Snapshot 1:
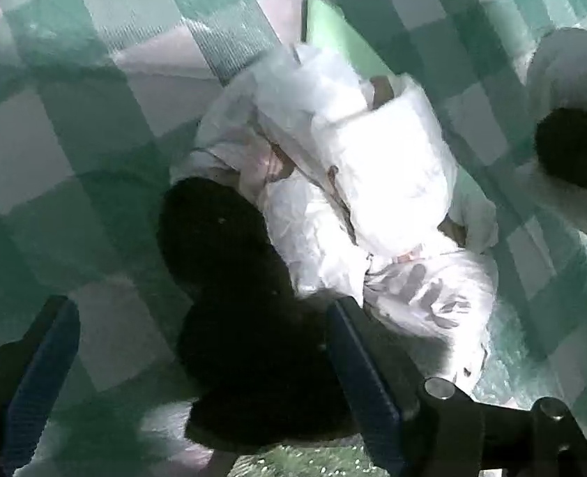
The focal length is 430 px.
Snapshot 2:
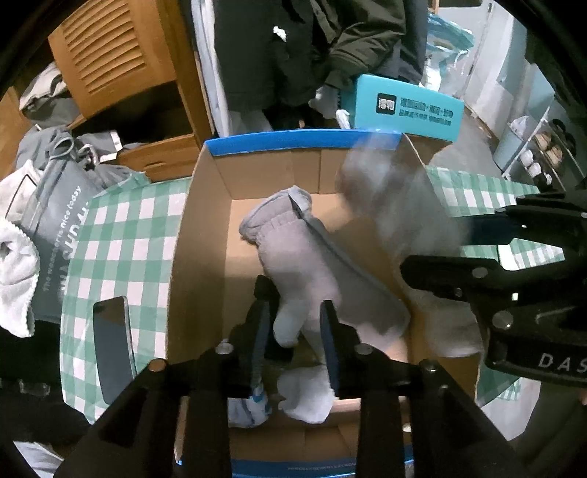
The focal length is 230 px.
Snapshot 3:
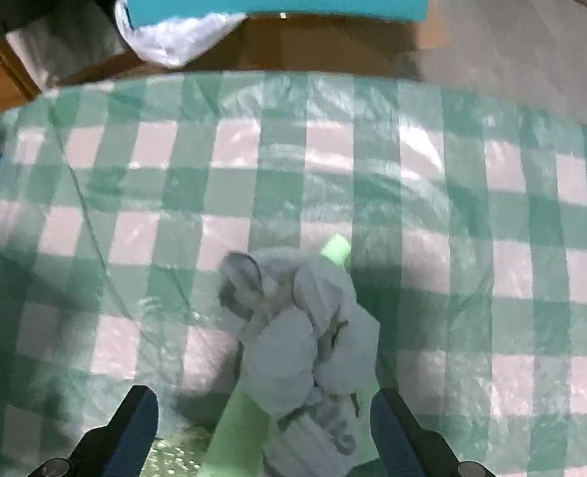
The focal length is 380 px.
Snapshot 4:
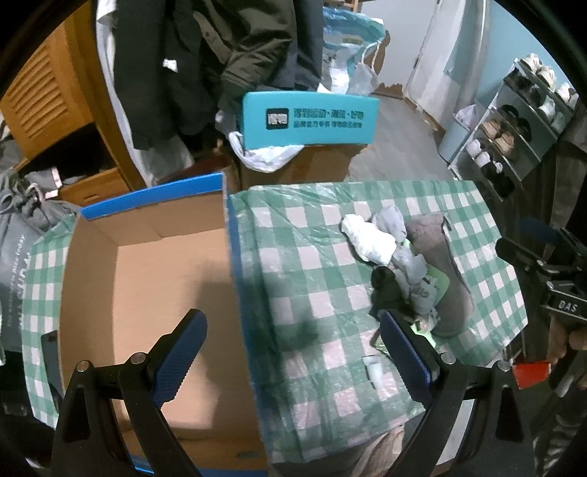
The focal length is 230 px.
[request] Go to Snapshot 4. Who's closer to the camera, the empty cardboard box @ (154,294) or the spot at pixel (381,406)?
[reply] The spot at pixel (381,406).
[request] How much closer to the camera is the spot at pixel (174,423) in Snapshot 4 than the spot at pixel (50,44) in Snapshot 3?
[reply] 0.378 m.
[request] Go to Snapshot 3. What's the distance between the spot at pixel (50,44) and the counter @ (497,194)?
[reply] 0.784 m.
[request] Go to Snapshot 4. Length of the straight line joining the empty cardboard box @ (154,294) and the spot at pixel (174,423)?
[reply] 0.187 m.
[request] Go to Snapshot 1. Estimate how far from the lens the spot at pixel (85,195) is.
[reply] 0.126 m.
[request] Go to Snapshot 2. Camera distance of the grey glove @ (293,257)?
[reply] 0.221 m.
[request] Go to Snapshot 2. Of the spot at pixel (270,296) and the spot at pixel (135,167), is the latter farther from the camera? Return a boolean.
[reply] True
